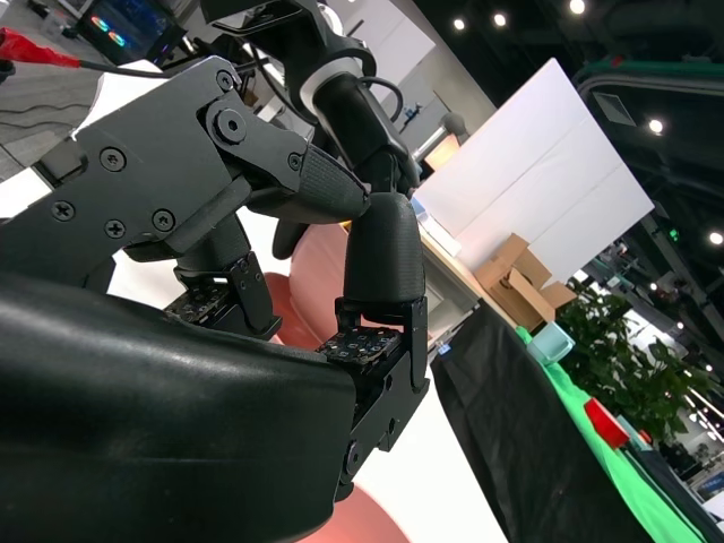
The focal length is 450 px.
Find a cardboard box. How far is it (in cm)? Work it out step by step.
Pixel: (514, 276)
Edges: (494, 254), (554, 314)
Size in pixels = √((554 − 494)² + (314 − 254)²) = 85 px
True size ≈ 38.8 cm
Depth = focal length × true size ÷ size in pixels = 450 × 38.8 ÷ 85 = 205.4 cm
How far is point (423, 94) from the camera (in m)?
4.085
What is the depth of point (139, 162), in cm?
7.4
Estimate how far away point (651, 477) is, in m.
0.994
